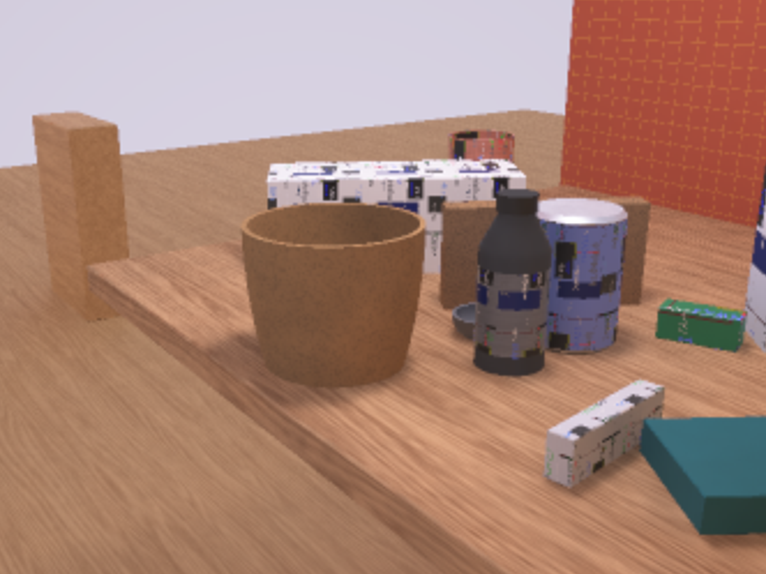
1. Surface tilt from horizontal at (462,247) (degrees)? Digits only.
90
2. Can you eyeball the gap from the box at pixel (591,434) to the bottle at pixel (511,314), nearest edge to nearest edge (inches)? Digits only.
3.8
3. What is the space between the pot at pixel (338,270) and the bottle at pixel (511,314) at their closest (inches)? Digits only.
1.5
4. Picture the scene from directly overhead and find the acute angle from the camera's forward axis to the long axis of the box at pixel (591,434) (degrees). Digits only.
43
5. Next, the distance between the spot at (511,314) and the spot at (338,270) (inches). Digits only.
5.4
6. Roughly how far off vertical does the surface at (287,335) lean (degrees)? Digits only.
9
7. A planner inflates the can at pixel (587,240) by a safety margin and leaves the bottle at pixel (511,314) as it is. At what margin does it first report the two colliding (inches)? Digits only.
0.4
